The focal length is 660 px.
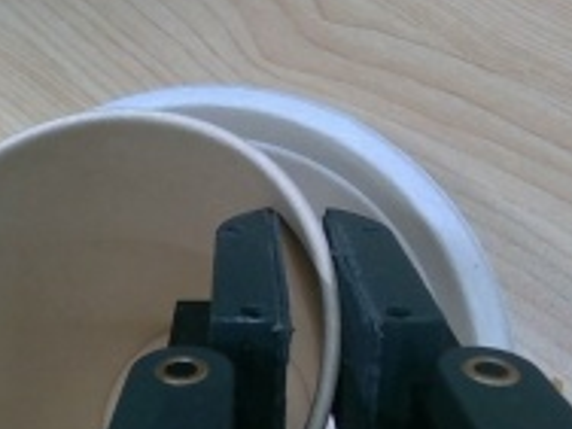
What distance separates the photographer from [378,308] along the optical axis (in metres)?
0.079

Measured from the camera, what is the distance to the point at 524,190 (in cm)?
18.6

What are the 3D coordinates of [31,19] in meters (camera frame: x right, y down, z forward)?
(-0.096, -0.074, 0.245)

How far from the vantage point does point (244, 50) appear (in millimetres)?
224

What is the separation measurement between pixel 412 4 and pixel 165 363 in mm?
185

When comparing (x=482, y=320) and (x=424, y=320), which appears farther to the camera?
(x=482, y=320)

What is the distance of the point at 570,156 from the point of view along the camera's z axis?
0.621 feet

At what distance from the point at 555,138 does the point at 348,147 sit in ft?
0.254

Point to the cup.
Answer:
[53, 254]

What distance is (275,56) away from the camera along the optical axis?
0.221 meters

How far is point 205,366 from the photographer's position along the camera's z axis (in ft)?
0.229

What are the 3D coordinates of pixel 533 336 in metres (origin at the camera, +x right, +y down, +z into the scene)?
(0.061, 0.030, 0.167)

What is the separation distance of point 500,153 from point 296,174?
69 mm

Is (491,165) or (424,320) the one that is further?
(491,165)

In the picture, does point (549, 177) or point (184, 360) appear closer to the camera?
point (184, 360)

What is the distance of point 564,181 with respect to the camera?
186 millimetres

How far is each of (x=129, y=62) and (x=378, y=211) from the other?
0.123 metres

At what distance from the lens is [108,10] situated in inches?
9.52

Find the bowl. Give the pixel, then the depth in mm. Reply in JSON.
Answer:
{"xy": [430, 199], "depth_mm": 138}
